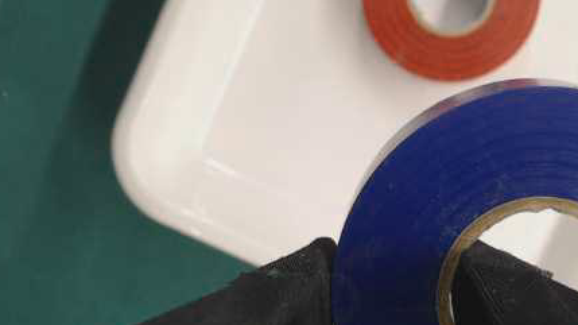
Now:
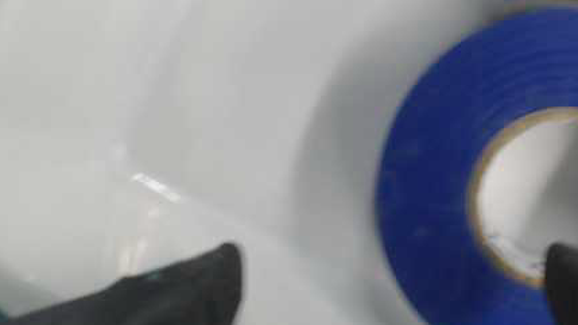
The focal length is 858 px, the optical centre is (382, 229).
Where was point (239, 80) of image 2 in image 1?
[254, 125]
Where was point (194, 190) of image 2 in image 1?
[233, 182]
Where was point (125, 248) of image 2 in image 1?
[203, 206]
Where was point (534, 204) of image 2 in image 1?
hidden
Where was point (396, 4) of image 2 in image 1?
[330, 84]
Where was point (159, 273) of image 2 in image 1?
on the gripper
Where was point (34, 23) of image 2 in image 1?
[161, 101]
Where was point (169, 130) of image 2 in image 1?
[219, 152]
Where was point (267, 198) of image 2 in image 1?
[270, 184]
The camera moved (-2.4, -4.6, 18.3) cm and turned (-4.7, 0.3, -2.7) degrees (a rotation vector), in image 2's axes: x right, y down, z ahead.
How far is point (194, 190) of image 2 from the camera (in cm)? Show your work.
Same point in image 1: (233, 182)
Lens distortion: small
With the camera's turn undone = (233, 182) rotated by (4.7, -0.3, 2.7) degrees = (231, 104)
Disparity in y = 104 - 190 = -86 px
Pixels from centre = 104 - 229 = -125 px
Depth = (focal length · move down - pixels from centre · move ahead) / disparity = (858 · (-4.6) - (-125) · 18.3) / (-86) = (-3946.8 - (-2287.5)) / (-86) = -1659.3 / (-86) = 19.3 cm
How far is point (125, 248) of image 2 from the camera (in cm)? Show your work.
Same point in image 1: (203, 206)
Lens distortion: small
With the camera's turn undone = (203, 206) rotated by (4.7, -0.3, 2.7) degrees = (200, 127)
Disparity in y = 127 - 248 = -121 px
Pixels from centre = 127 - 229 = -102 px
Depth = (focal length · move down - pixels from centre · move ahead) / disparity = (858 · (-4.6) - (-102) · 18.3) / (-121) = (-3946.8 - (-1866.6)) / (-121) = -2080.2 / (-121) = 17.2 cm
